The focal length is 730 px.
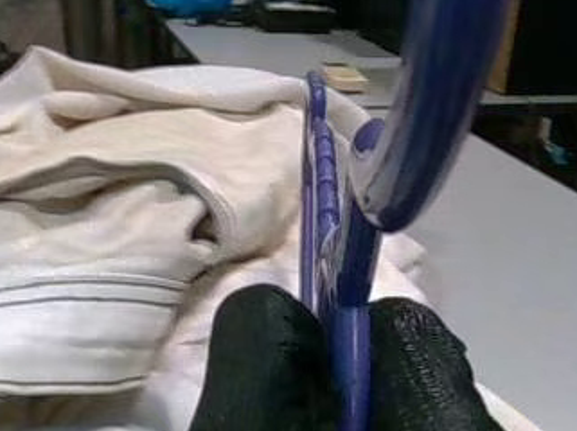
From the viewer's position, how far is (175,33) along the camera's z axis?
124.2 centimetres

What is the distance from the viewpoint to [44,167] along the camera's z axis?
0.845ft

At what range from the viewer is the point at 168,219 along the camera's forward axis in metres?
0.26

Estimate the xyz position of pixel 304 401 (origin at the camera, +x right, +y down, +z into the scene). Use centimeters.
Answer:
(0.2, 1.8, 6.8)

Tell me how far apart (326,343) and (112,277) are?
15.6 cm

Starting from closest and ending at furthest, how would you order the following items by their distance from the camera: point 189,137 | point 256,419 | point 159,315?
point 256,419, point 159,315, point 189,137

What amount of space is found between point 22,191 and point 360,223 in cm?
21.2

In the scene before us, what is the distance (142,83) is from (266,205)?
13.7cm

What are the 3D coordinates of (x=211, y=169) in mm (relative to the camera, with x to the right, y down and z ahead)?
(-32, -18, 299)

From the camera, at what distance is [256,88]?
0.42 m

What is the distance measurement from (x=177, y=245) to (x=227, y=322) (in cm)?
16.9

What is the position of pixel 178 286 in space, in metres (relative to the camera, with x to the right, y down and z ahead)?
(-0.036, 0.024, 0.240)

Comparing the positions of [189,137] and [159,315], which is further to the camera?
[189,137]

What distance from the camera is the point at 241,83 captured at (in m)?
0.42

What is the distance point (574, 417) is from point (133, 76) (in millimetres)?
283

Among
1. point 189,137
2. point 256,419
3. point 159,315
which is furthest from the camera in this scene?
point 189,137

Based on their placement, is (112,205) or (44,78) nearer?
(112,205)

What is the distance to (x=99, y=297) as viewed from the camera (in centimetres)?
21.5

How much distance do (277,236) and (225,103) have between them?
0.12 m

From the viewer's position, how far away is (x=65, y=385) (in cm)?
19.2

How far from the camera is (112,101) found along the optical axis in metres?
0.40

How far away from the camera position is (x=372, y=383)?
0.242 feet
